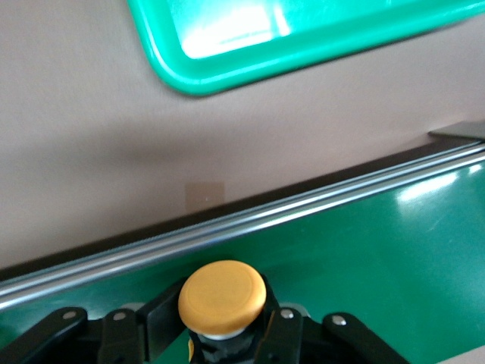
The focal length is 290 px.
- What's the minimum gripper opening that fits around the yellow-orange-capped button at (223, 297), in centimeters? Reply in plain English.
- A gripper closing on the yellow-orange-capped button at (223, 297) needs an opening of about 3.7 cm.
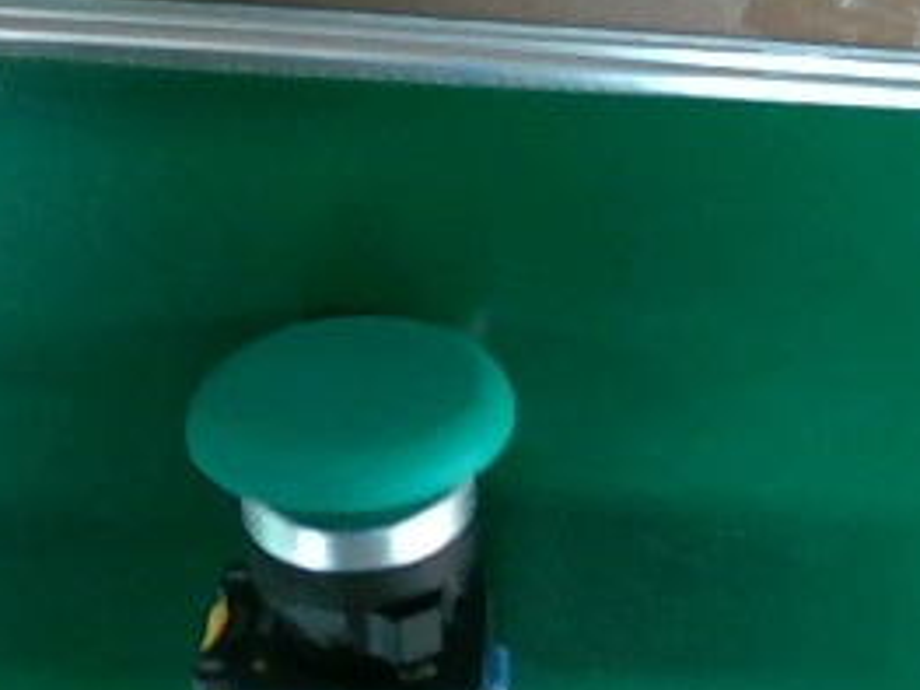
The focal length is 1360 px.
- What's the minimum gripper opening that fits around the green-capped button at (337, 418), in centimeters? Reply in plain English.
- A gripper closing on the green-capped button at (337, 418) needs an opening of about 4.0 cm.
